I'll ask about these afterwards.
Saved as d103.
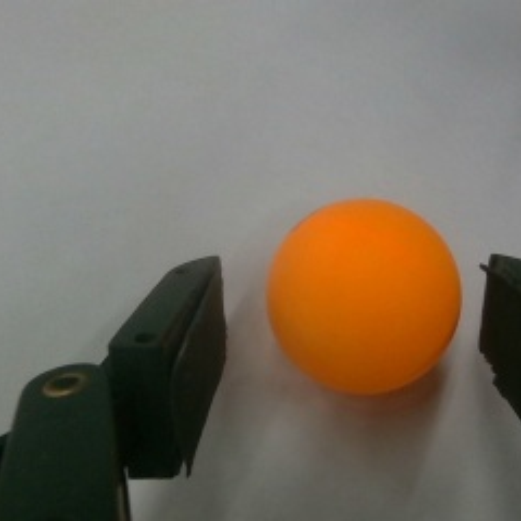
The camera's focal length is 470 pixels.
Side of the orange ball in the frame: right.
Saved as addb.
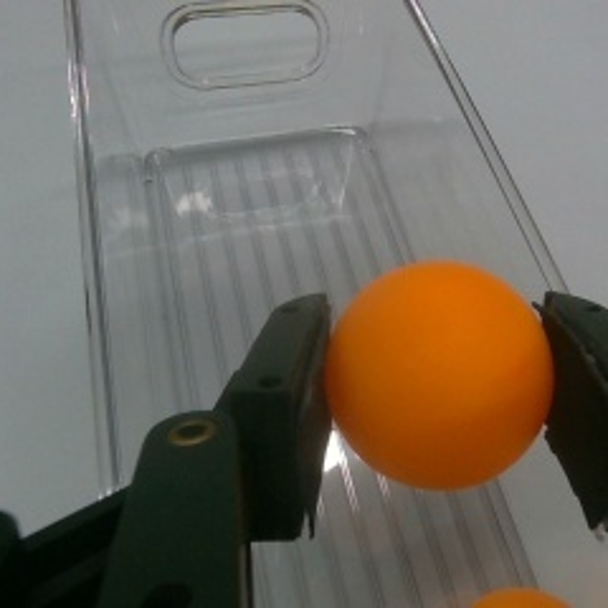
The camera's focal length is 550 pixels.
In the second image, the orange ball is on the right.
